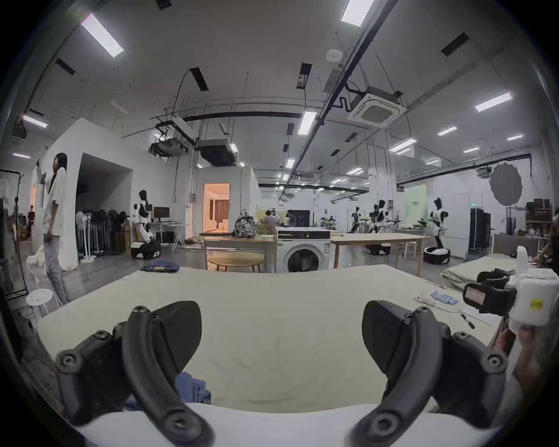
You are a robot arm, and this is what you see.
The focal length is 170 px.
- estimated depth of point (138, 199): 3.83 meters.
- point (360, 313) range from camera: 0.60 meters.
- farther of point (293, 247) and point (194, 221): Point (194, 221).
- depth to point (153, 240): 3.12 meters.
- Distance (point (226, 175), point (138, 199)): 3.60 meters.
- z offset point (226, 175) from point (333, 338): 5.99 meters.
